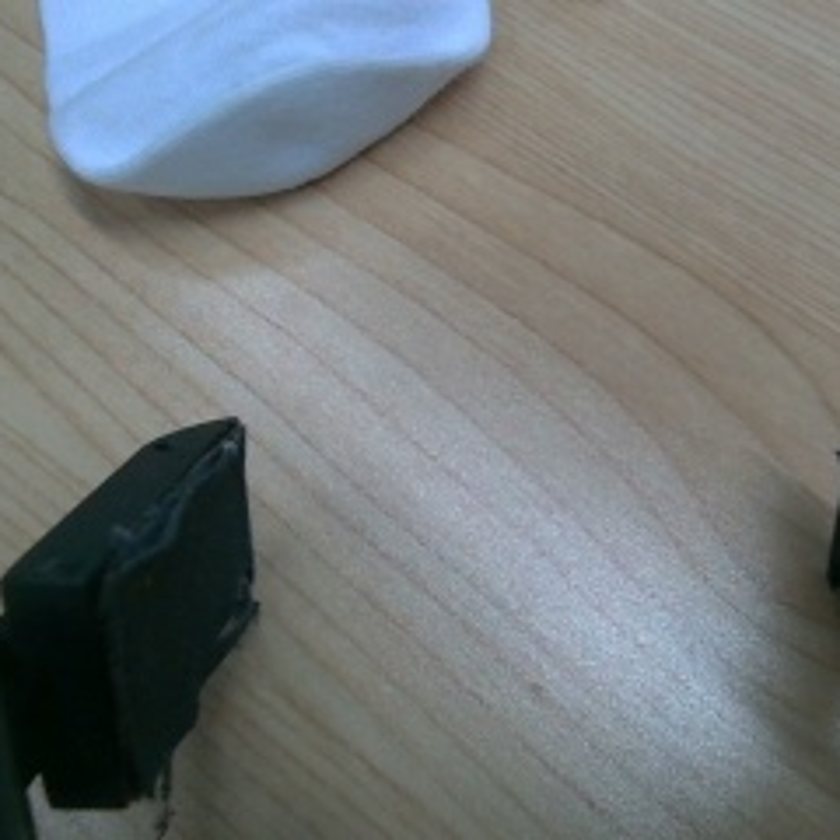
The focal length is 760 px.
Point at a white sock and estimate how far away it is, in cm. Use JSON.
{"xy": [222, 96], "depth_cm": 12.0}
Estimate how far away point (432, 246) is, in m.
0.13
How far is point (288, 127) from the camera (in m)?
0.12
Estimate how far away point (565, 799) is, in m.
0.09
